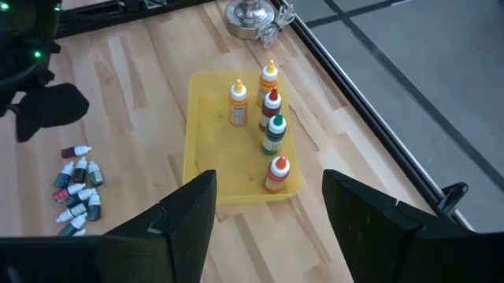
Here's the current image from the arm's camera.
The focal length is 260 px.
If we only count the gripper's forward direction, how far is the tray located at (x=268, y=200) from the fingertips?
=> Something like 27.6 cm.
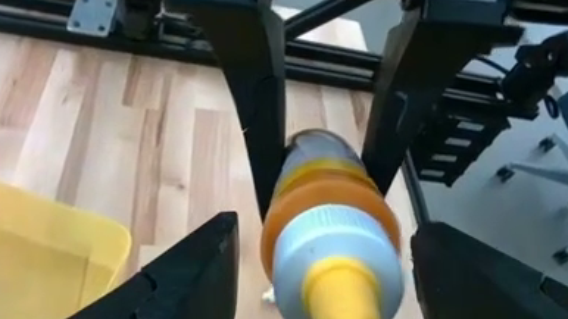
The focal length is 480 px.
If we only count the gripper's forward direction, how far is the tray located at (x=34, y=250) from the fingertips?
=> Something like 27.8 cm.
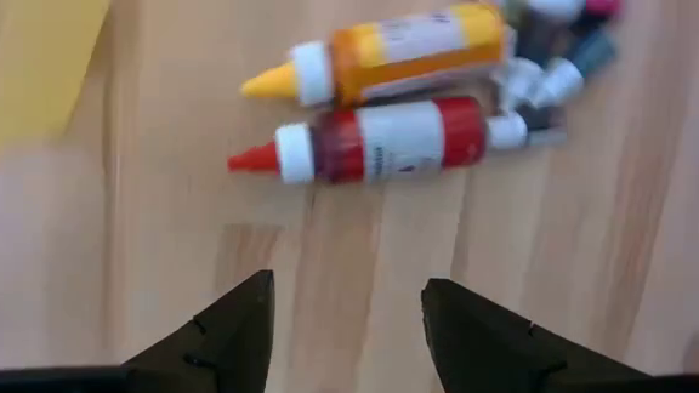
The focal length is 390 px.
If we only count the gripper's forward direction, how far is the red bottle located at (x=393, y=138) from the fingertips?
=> Something like 8.0 cm.
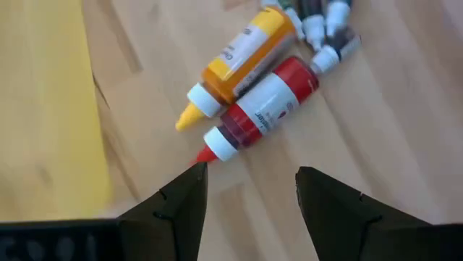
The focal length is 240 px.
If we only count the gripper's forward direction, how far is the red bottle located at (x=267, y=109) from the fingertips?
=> Something like 7.3 cm.
